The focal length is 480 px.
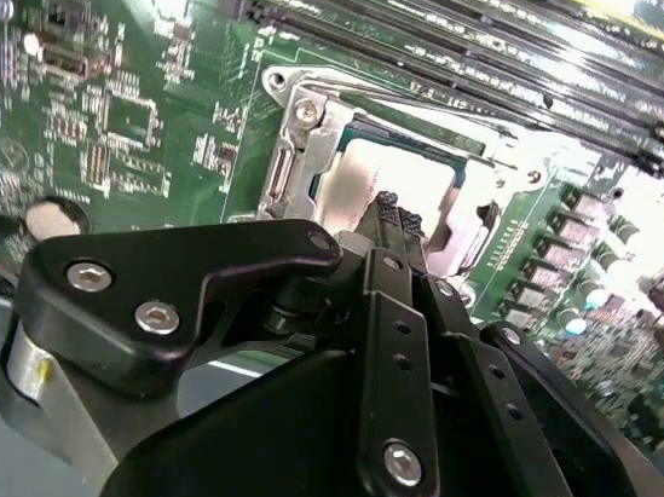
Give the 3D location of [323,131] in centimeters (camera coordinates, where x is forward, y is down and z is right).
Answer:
(15.9, -3.8, -0.3)

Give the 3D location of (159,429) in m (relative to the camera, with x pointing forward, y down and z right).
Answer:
(0.068, 0.026, -0.024)

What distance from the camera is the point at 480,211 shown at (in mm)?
174

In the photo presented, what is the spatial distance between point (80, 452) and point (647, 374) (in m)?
0.23

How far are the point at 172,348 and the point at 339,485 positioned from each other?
3.0 centimetres

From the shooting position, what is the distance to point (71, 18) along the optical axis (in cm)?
15.4

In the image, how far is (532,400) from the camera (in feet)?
0.34

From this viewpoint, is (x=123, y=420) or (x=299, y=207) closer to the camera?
(x=123, y=420)

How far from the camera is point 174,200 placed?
182 millimetres

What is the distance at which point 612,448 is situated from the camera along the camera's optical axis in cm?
8.8

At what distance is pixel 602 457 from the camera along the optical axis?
88 millimetres

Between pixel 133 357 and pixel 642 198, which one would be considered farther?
pixel 642 198

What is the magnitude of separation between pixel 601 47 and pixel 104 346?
0.16 meters

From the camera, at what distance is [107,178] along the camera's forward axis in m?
0.18

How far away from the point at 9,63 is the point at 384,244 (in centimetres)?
13.8

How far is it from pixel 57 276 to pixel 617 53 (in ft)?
0.53

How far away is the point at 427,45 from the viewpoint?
0.484ft

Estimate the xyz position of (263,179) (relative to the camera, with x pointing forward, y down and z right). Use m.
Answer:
(0.175, -0.025, -0.025)

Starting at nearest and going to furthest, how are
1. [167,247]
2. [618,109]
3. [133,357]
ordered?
[133,357], [167,247], [618,109]

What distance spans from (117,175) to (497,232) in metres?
0.14

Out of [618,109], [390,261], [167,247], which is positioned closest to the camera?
[167,247]

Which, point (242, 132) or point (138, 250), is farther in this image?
point (242, 132)

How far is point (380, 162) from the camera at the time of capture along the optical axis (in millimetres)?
161
